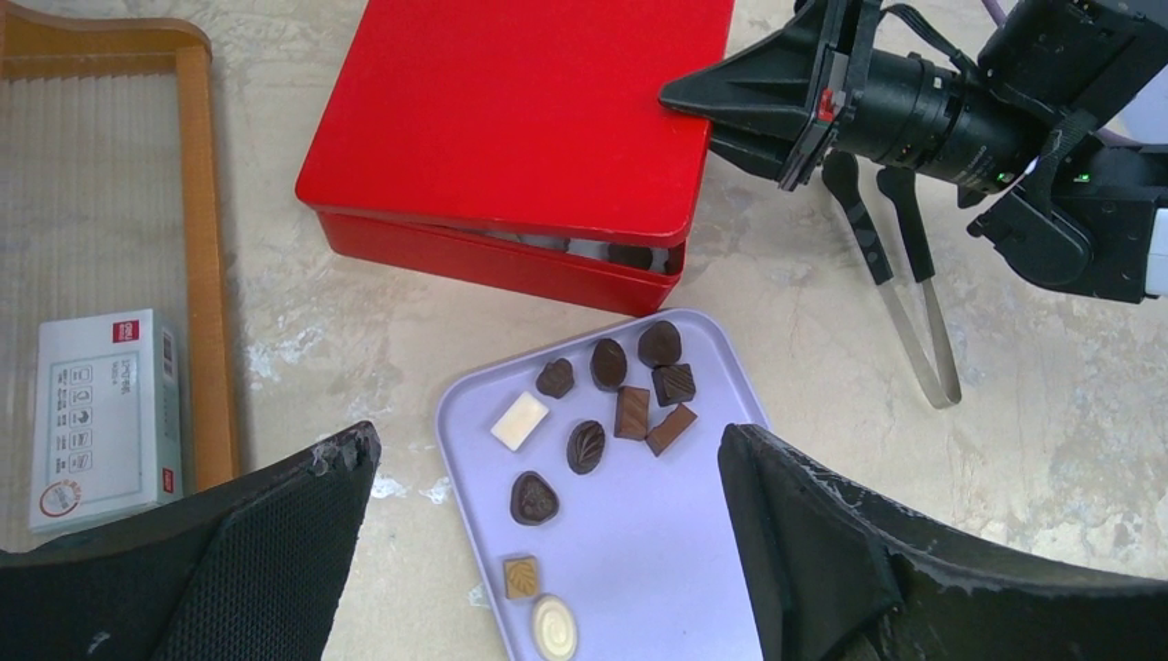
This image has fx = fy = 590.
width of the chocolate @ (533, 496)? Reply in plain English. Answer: I'd say 3.0 centimeters.
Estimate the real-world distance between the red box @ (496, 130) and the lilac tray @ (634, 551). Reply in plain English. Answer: Best guess: 27.6 centimeters.
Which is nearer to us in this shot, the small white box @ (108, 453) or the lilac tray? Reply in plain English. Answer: The closer one is the small white box.
